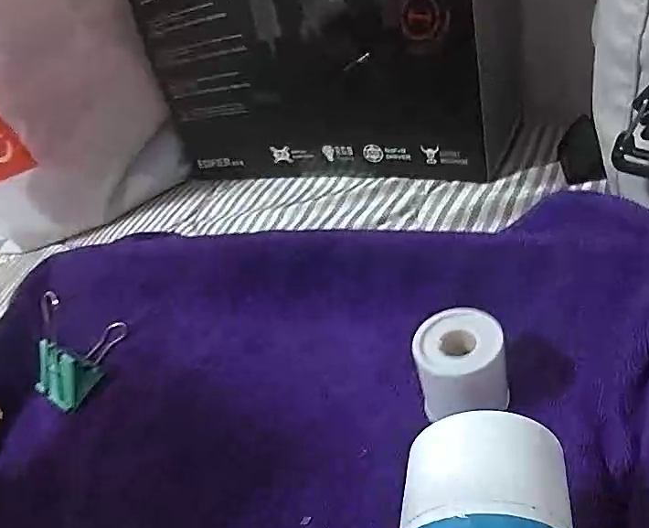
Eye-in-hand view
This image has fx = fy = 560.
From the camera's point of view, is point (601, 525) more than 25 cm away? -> no
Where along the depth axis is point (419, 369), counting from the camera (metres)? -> 0.170 m
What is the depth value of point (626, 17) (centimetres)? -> 16.6 cm
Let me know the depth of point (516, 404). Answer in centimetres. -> 17.9 cm
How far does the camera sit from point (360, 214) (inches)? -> 12.2 in
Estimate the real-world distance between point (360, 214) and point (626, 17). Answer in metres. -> 0.175 m
